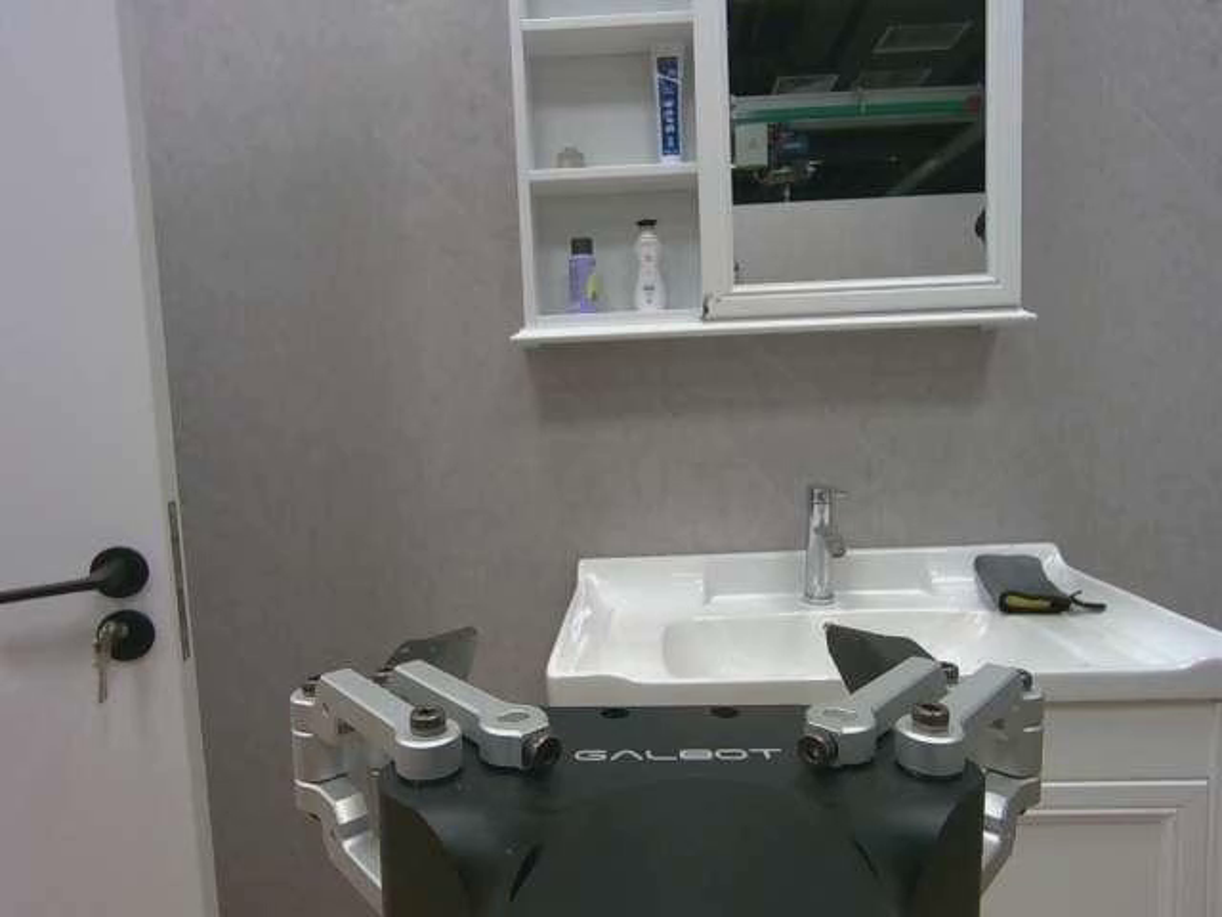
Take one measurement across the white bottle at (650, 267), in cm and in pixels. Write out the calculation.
Physical size ≈ 13.5 cm
Endpoints: (650, 220), (650, 310)
Size in pixels = 310 − 220 = 90 px
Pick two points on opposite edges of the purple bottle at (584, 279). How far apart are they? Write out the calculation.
Physical size ≈ 11.2 cm
Endpoints: (584, 237), (584, 312)
Size in pixels = 312 − 237 = 75 px
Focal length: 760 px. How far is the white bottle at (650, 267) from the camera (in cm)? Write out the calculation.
Distance from the camera = focal length × physical size / size in pixels = 760 × 13.5 / 90 = 114.0 cm
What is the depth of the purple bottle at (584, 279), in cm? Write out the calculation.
Distance from the camera = focal length × physical size / size in pixels = 760 × 11.2 / 75 = 113.5 cm
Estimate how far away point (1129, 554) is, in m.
1.217
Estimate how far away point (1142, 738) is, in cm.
78.3
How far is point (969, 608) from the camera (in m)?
1.124
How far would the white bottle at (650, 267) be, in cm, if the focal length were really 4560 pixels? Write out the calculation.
Distance from the camera = focal length × physical size / size in pixels = 4560 × 13.5 / 90 = 684.0 cm
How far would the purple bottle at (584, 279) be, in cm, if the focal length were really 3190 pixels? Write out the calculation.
Distance from the camera = focal length × physical size / size in pixels = 3190 × 11.2 / 75 = 476.4 cm
